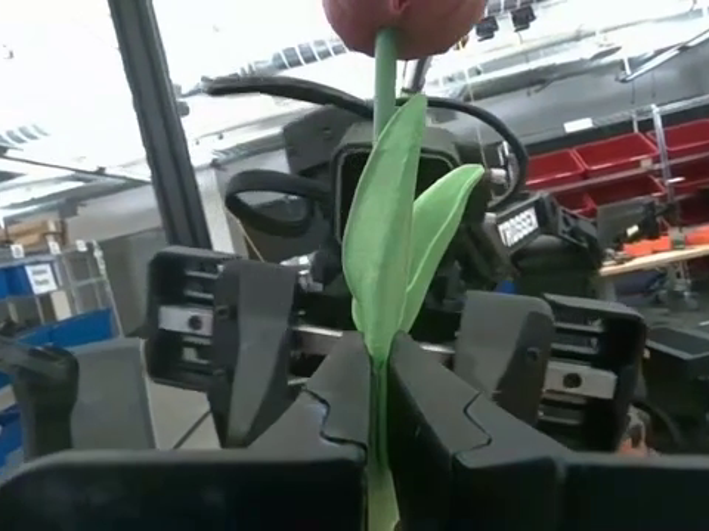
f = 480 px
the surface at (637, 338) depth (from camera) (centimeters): 17.2
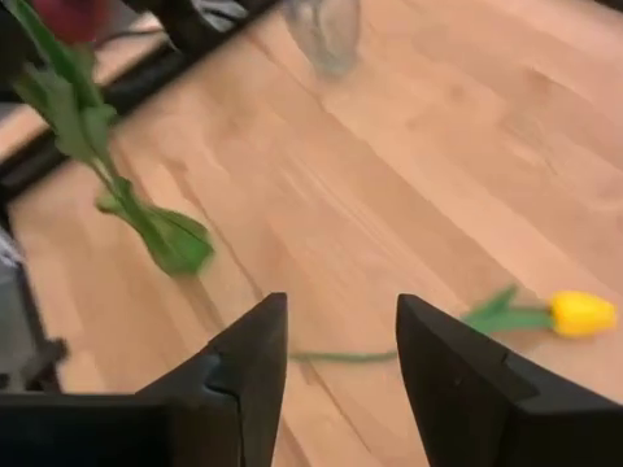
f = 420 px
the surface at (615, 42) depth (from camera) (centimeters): 44.4
